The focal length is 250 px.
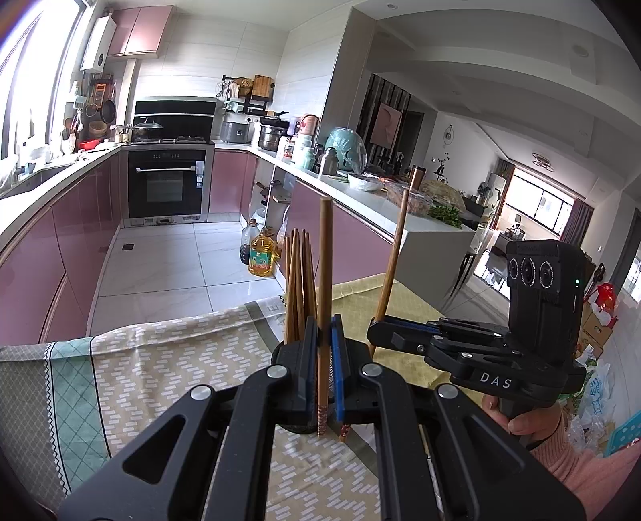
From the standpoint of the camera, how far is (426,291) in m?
1.080

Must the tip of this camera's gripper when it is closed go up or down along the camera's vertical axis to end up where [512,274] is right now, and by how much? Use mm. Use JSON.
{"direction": "up", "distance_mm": 22}

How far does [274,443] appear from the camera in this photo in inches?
8.84

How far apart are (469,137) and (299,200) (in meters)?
5.112

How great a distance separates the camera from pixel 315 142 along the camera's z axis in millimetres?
1725

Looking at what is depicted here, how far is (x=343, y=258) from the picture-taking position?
3.499 feet

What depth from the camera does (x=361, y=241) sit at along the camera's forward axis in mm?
959

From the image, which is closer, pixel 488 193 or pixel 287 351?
pixel 287 351

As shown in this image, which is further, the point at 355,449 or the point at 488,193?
the point at 488,193

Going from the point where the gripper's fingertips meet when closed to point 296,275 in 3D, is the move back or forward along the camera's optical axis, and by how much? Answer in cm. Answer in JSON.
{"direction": "forward", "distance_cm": 12.8}

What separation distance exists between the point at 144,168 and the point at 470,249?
10.222ft

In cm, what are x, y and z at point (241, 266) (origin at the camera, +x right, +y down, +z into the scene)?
(-61.4, 5.3, 181.2)

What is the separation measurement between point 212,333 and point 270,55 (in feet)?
9.879

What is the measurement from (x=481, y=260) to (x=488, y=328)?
469.8 cm

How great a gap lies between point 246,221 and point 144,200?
105.5 centimetres

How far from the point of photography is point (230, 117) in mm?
2236

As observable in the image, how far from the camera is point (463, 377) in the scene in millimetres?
114

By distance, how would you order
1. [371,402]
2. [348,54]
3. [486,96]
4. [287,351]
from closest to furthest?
[371,402]
[287,351]
[348,54]
[486,96]

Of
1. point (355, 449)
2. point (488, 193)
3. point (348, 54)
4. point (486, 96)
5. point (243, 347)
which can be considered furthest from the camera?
point (488, 193)

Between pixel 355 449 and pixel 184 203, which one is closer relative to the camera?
pixel 355 449

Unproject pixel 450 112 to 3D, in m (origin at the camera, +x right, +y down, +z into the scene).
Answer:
(2.372, -2.726, 3.500)

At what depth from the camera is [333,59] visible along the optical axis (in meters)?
1.411

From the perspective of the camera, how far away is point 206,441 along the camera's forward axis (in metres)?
0.050

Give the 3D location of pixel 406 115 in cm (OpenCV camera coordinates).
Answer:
(145.2, -247.9, 354.8)

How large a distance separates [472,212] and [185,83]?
11.463 ft

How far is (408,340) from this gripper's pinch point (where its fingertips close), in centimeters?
6.4

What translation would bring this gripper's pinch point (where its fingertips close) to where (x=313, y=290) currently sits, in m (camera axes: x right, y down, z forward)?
(-0.009, -0.002, 0.136)
